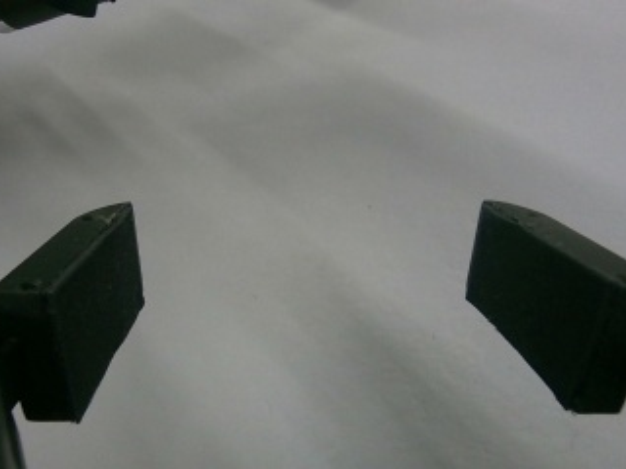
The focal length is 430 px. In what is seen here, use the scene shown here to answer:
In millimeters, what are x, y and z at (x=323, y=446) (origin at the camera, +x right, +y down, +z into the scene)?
(3, 67, 134)

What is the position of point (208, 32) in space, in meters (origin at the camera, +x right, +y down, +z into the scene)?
(-0.068, -0.132, 0.270)

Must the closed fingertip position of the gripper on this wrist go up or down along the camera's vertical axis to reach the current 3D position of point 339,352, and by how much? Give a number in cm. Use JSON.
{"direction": "down", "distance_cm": 3.5}

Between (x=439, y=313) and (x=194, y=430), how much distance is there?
93 mm

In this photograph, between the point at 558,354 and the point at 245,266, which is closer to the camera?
the point at 558,354

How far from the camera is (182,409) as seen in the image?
0.474ft

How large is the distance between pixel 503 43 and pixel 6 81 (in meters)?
0.312

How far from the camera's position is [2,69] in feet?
0.927

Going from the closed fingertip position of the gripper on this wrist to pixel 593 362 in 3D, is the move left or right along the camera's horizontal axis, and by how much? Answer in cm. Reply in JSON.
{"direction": "right", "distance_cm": 4.6}

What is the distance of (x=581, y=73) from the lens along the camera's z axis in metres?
0.208

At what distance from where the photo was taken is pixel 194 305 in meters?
0.166

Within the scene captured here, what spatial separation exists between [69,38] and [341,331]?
29.3 cm

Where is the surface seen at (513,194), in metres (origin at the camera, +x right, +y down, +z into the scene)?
(0.079, -0.016, 0.176)

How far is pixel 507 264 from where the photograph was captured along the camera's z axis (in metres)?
0.090

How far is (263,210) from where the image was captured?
187 mm

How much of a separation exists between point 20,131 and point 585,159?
295 mm

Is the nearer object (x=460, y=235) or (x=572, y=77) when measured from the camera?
(x=460, y=235)

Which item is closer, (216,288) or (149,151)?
(216,288)

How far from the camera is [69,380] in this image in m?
0.065

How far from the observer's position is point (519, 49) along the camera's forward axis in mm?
222

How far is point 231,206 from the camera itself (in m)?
0.190

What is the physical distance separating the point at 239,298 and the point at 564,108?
0.539 ft

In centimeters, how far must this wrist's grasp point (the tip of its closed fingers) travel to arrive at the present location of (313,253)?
5.9

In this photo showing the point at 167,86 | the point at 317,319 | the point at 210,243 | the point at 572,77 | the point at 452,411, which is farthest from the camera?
the point at 167,86

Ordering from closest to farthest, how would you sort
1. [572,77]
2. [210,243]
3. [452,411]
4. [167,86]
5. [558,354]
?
[558,354], [452,411], [210,243], [572,77], [167,86]

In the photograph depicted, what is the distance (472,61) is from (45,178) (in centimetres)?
23.1

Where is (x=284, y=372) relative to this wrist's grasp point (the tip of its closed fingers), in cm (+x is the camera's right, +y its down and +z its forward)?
(-0.9, 4.2, 3.5)
